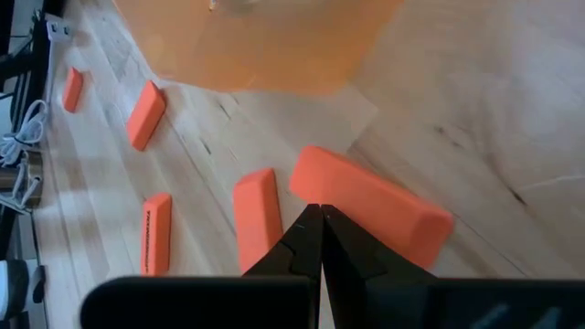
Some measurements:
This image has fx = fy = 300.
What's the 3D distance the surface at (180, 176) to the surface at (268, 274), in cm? 15.6 cm
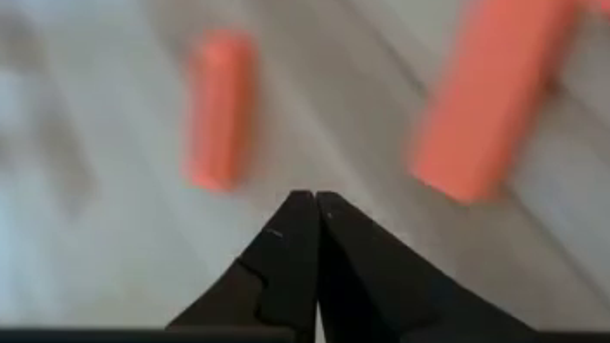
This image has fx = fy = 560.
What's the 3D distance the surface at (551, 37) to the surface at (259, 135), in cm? 10.5 cm
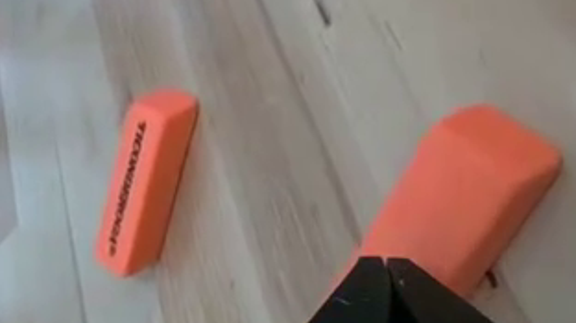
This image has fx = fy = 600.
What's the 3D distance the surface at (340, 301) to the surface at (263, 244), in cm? 7.0 cm
